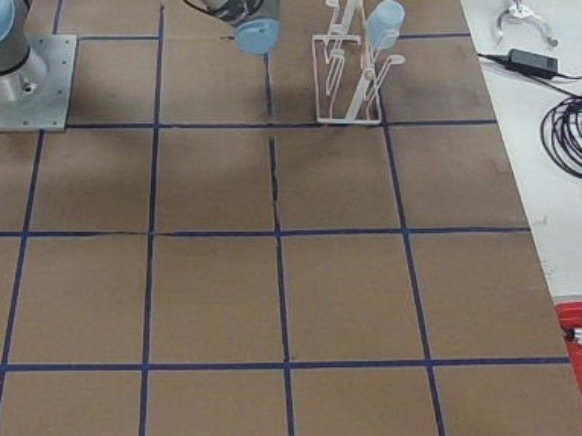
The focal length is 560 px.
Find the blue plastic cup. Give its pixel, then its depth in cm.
(384, 23), 112.1 cm
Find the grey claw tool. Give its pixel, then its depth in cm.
(515, 11), 140.7 cm
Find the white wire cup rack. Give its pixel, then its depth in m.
(345, 90), 1.205 m
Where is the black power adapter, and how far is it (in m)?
(518, 58), 1.335 m
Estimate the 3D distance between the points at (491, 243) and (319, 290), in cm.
33.8
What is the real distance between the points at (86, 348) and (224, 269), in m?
0.276
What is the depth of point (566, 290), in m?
1.076
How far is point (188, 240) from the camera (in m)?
1.056
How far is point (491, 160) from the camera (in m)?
1.129
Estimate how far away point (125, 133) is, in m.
1.174
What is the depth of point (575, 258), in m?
1.109
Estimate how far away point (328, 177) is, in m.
1.117
